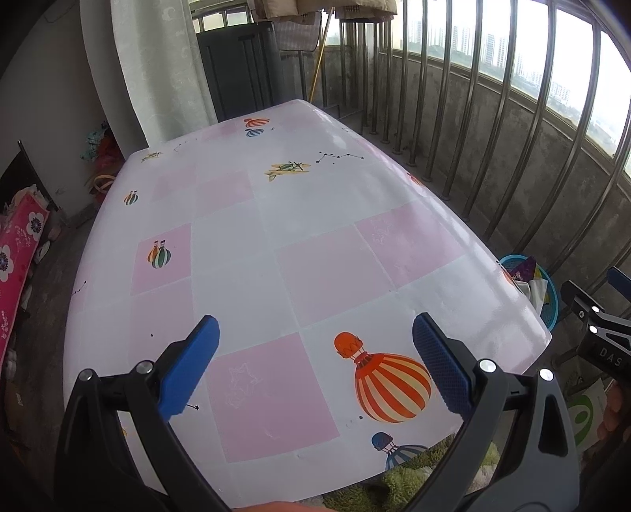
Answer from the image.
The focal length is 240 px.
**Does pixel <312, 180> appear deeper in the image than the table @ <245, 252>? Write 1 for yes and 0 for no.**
1

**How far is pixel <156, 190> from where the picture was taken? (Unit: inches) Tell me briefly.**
Measured from the camera, pixel <156, 190> is 14.7 inches away.

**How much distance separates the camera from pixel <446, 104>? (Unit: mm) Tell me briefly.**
The depth of pixel <446, 104> is 817 millimeters.

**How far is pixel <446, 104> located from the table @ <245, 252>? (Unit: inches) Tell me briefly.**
As the crow flies, pixel <446, 104> to the table @ <245, 252> is 42.7 inches.

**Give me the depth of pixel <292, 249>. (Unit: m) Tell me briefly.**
The range from the camera to pixel <292, 249> is 0.260 meters.

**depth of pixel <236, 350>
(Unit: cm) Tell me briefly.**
The range from the camera to pixel <236, 350> is 19.3 centimeters.

